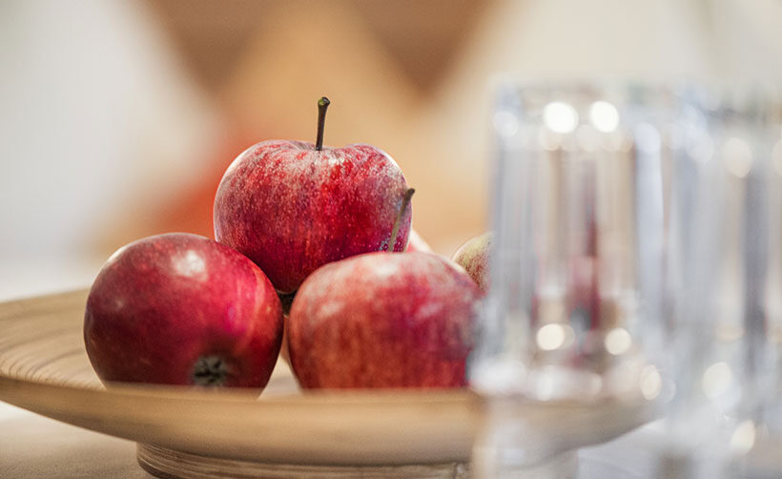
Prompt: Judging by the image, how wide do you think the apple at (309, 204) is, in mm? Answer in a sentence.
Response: The real-world width of the apple at (309, 204) is close to 70 mm.

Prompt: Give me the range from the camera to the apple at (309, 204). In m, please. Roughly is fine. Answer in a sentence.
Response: The depth of the apple at (309, 204) is 0.52 m.

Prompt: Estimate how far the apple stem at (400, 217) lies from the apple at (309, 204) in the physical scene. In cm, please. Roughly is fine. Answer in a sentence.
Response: The direct distance between the apple at (309, 204) and the apple stem at (400, 217) works out to 3 cm.

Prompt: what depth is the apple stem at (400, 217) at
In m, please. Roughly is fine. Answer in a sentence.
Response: The depth of the apple stem at (400, 217) is 0.53 m.

